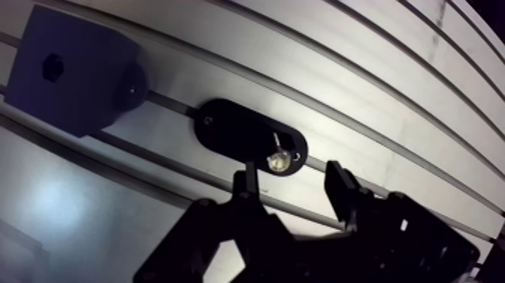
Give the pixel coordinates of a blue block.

75,76

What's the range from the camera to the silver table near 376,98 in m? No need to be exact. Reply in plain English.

About 0.26 m.

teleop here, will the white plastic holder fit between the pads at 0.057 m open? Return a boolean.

I can't see the white plastic holder here.

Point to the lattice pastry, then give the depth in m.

I don't see the lattice pastry anywhere in the frame.

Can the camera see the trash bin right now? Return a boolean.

False

